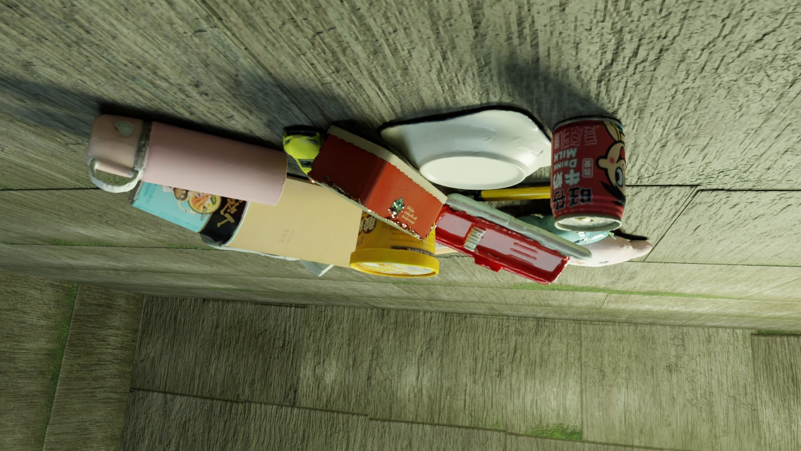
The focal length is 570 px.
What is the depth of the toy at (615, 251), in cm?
95.8
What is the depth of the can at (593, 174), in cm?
53.4
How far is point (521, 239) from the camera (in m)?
0.757
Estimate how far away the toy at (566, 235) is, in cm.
84.3
